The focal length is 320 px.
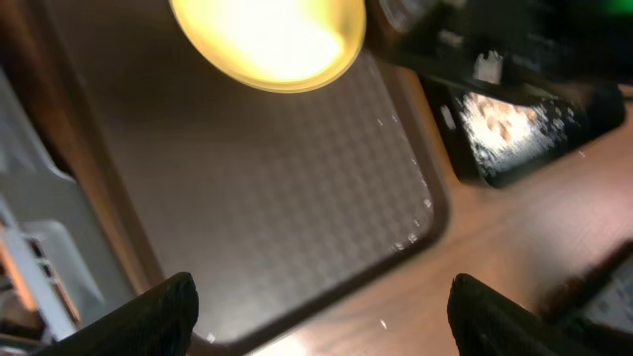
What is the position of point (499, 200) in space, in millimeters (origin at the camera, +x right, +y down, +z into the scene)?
(221, 27, 390)

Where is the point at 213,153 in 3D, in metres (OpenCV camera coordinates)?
(-0.094, -0.022, 0.286)

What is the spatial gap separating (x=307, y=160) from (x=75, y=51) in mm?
213

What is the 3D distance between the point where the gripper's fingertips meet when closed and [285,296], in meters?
0.215

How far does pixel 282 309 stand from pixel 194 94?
0.687ft

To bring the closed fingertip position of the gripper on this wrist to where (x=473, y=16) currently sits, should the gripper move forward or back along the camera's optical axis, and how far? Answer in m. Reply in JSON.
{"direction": "forward", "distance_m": 0.065}

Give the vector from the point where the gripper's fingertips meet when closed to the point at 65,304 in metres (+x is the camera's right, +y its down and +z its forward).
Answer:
(-0.136, 0.034, 0.077)

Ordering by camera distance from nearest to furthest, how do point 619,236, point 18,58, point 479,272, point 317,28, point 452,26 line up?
point 452,26 < point 18,58 < point 317,28 < point 479,272 < point 619,236

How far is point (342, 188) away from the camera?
1.059 ft

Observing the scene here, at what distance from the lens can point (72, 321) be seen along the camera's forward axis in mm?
168

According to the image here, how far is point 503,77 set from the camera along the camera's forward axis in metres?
0.165

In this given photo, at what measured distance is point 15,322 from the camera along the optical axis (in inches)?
8.78

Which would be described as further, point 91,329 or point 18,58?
point 18,58

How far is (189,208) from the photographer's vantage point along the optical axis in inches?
10.86

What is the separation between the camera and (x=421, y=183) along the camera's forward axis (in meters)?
0.353

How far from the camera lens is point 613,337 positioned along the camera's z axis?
34.6 centimetres

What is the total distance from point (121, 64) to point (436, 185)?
327 mm

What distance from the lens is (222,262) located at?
0.280 m

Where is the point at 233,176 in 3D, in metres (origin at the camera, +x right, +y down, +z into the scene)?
(-0.077, -0.002, 0.290)

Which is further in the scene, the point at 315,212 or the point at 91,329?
the point at 315,212

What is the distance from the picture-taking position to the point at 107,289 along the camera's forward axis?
216 millimetres

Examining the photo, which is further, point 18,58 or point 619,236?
point 619,236

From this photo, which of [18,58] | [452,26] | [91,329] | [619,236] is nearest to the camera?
[91,329]

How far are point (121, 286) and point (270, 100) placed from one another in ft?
0.650

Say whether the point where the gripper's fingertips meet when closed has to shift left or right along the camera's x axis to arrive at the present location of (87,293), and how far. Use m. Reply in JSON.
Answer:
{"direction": "left", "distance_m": 0.144}

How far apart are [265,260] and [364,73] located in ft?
0.710

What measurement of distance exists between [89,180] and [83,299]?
0.099 metres
